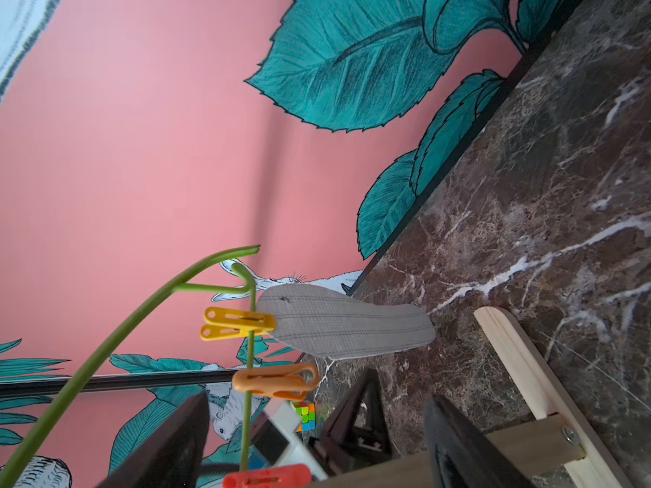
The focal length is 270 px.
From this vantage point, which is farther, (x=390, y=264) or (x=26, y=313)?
(x=26, y=313)

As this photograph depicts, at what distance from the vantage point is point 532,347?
25.6cm

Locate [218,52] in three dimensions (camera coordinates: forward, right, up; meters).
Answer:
(0.266, -0.106, 0.174)

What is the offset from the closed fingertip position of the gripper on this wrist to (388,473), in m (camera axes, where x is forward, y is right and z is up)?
(0.060, 0.039, -0.069)

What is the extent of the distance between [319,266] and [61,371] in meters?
0.811

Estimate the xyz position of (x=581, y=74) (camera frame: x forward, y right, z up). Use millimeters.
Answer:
(247, 217, 134)

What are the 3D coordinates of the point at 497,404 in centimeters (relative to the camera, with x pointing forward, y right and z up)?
(28.5, 17.6, -15.3)

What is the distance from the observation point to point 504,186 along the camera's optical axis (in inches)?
11.83

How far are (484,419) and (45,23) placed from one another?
547mm

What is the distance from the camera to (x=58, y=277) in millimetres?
470

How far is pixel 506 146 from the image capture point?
30.1cm

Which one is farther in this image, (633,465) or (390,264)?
(390,264)

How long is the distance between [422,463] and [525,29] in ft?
1.272

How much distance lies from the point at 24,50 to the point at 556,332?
1.737ft

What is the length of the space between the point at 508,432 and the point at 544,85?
0.939 feet

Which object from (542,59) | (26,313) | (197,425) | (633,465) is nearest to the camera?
(197,425)

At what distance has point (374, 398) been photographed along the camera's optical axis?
304 millimetres

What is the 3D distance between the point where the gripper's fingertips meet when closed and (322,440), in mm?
238

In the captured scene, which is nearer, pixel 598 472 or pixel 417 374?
pixel 598 472

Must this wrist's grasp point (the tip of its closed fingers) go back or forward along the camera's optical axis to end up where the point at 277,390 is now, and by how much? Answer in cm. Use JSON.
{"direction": "forward", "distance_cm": 9.7}

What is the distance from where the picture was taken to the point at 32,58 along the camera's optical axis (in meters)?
0.244

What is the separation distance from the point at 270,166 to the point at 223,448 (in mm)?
865

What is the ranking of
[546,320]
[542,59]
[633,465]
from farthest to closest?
1. [542,59]
2. [546,320]
3. [633,465]

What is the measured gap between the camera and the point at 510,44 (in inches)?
12.17

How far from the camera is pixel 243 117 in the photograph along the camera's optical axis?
1.043 feet

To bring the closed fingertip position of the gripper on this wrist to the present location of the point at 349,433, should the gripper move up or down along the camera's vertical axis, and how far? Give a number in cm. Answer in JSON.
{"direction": "down", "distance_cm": 12.4}

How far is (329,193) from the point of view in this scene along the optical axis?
425 millimetres
